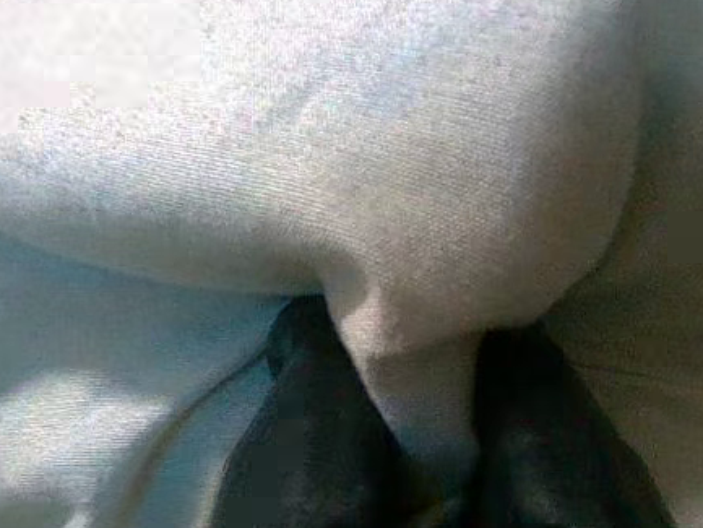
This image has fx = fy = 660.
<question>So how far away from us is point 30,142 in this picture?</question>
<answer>About 2.5 inches</answer>
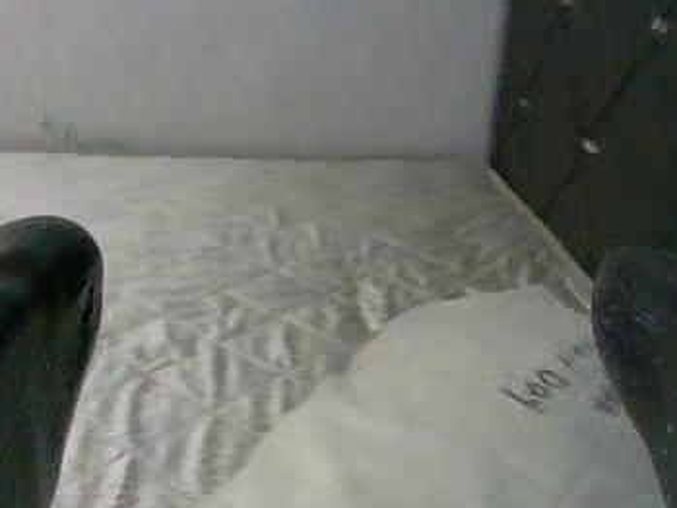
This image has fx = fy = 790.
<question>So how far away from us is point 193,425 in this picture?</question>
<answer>About 30.8 inches</answer>
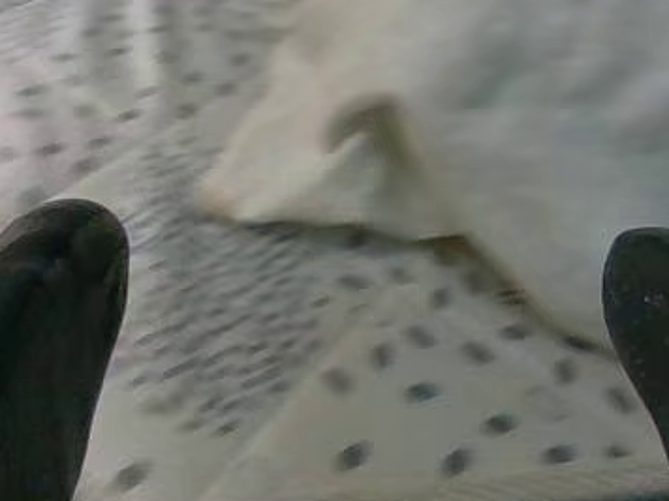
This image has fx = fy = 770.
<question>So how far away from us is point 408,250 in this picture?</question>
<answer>About 10.0 inches</answer>
